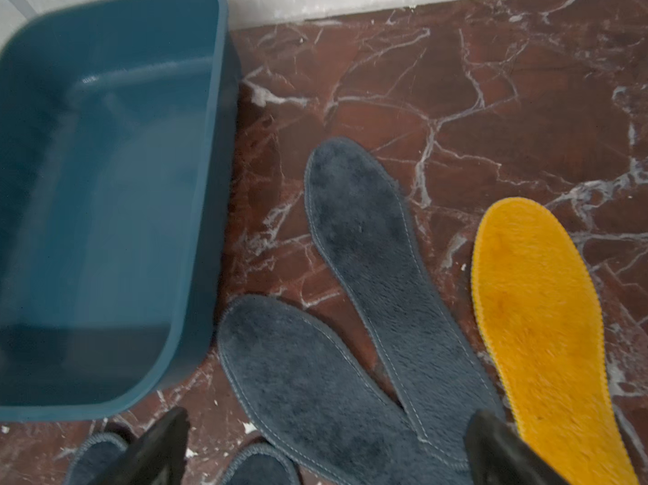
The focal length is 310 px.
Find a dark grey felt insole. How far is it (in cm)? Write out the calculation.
Location: (318, 410)
Edges: (298, 462), (377, 386)
Size in pixels = √((377 - 298)² + (462 - 386)²) = 110 px
Physical size ≈ 7.2 cm
Depth = focal length · physical size / size in pixels = 310 · 7.2 / 110 = 20.3 cm
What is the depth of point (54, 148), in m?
0.34
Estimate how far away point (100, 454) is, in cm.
23.2
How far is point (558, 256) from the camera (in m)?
0.22
